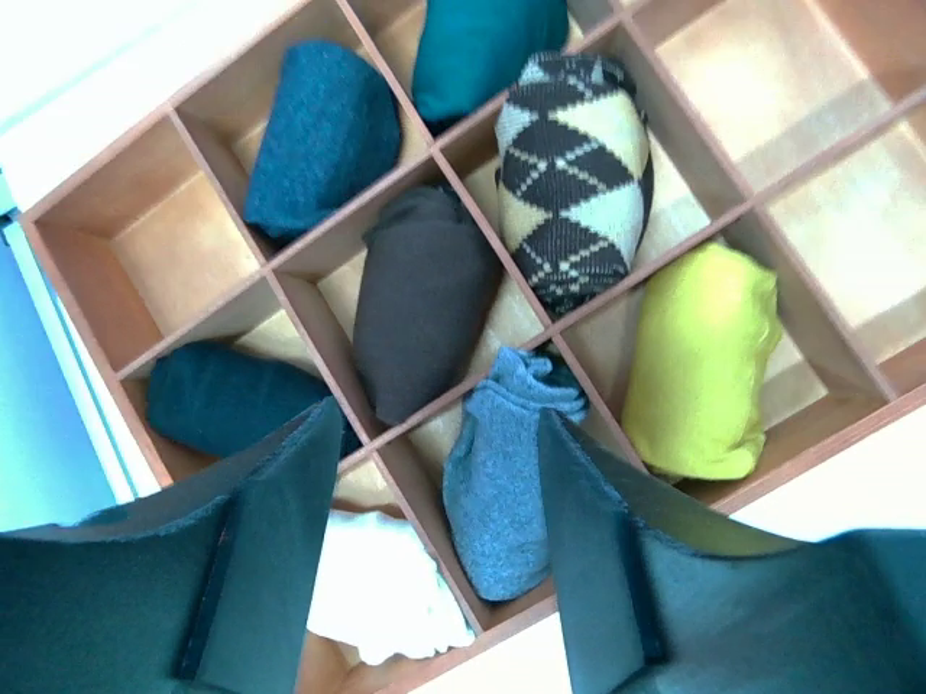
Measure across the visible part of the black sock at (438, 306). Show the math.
True size ≈ 5.2 cm
Endpoints: (359, 298), (487, 312)
Size in the image = √((487 − 359)² + (312 − 298)²) = 129 px
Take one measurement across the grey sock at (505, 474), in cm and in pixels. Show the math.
True size ≈ 9.6 cm
Endpoints: (477, 591), (536, 354)
Size in the image = √((536 − 477)² + (591 − 354)²) = 244 px
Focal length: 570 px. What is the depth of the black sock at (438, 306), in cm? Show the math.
Distance = focal length × true size / size in the image = 570 × 5.2 / 129 = 23.0 cm
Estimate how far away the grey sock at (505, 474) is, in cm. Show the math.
Distance = focal length × true size / size in the image = 570 × 9.6 / 244 = 22.4 cm
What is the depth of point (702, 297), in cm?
20.6
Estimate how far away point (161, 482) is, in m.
0.24
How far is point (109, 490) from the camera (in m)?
0.31
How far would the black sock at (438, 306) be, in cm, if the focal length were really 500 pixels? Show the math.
Distance = focal length × true size / size in the image = 500 × 5.2 / 129 = 20.2 cm
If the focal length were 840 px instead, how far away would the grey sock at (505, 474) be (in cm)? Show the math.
Distance = focal length × true size / size in the image = 840 × 9.6 / 244 = 33.0 cm
